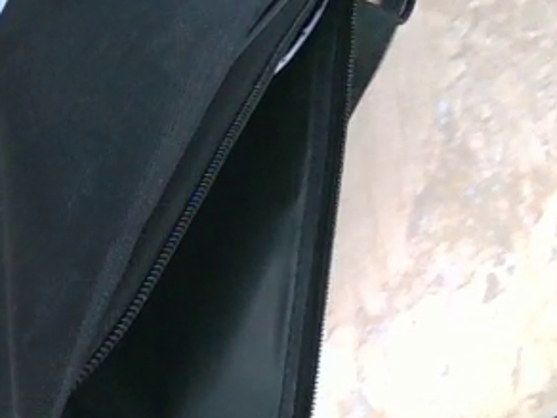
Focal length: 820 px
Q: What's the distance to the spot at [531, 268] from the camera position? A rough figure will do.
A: roughly 23 inches
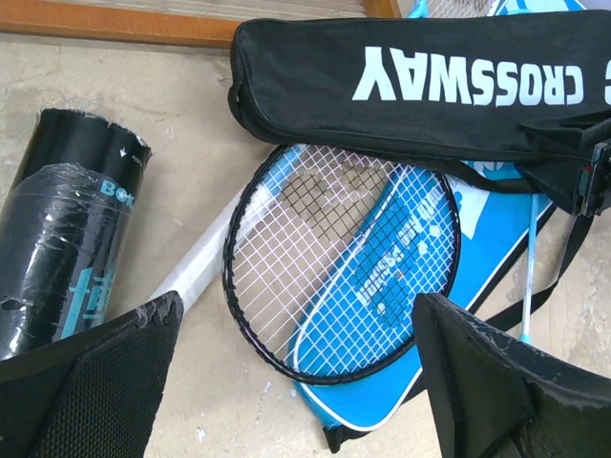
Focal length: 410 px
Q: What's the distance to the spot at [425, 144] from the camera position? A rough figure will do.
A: roughly 14 inches
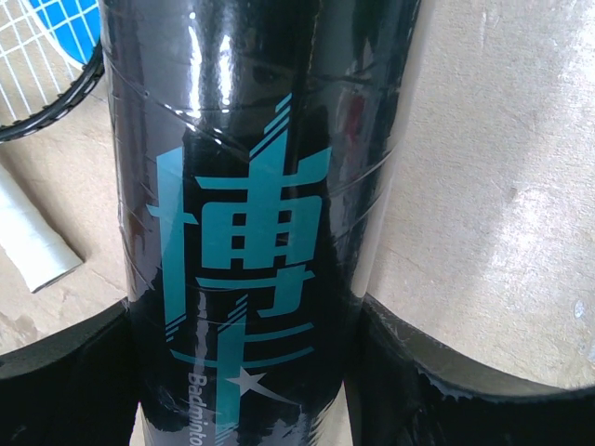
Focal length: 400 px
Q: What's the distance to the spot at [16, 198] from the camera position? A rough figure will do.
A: roughly 8 inches
